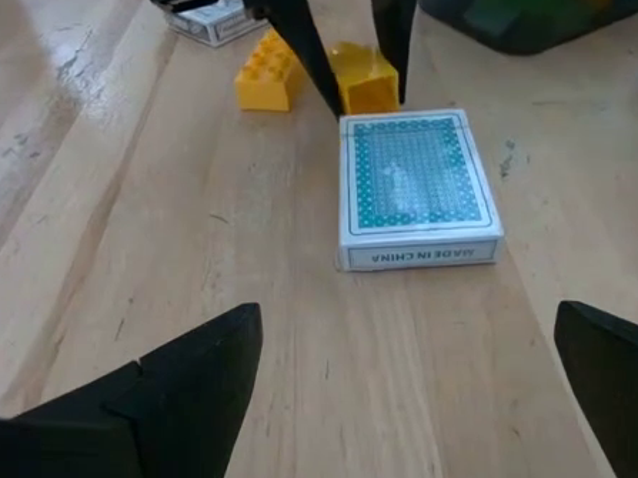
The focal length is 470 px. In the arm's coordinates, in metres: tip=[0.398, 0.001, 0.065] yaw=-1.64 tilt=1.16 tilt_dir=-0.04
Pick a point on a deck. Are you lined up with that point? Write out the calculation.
Deck: pixel (420, 189)
Where the gripper would land if lowered straight down: (409, 435)
Offset right in the image: about 0.011 m
Offset up in the image: about 0.099 m
Image right, in the arm's axes = (cos(yaw), sin(yaw)) = (cos(-1.64), sin(-1.64)) = (-0.069, -0.998)
Image up, in the arm's axes = (-sin(yaw), cos(yaw)) = (0.998, -0.069)
Move = offset right * image right + offset up * image up = 0.011 * (-0.069, -0.998) + 0.099 * (0.998, -0.069) = (0.098, -0.018) m
Goal = tip + move = (0.398, 0.001) + (0.098, -0.018) = (0.496, -0.017) m
Distance to move = sqrt(0.098^2 + (-0.018)^2) = 0.100 m
Lined up (within 0.02 m)? 0.100 >= 0.02, so no
